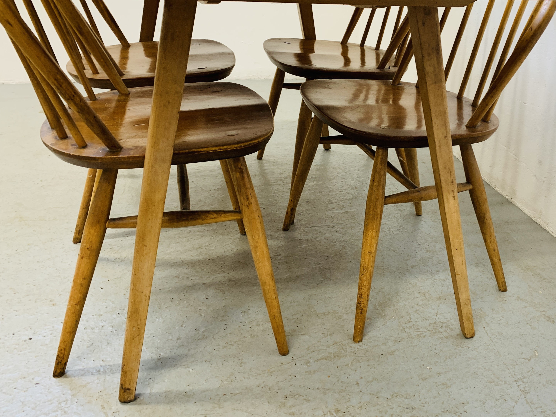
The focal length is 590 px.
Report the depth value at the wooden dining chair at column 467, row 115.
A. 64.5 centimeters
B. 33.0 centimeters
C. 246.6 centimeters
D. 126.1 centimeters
D
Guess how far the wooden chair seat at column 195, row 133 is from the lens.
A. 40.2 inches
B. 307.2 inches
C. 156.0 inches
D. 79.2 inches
A
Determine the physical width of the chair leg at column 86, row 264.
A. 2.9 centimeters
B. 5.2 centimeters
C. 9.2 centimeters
A
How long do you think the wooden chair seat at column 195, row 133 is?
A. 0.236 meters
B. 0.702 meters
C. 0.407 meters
C
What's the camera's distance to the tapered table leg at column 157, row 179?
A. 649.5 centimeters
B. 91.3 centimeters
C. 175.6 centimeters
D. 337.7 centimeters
B
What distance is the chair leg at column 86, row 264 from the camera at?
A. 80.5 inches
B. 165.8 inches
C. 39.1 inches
C
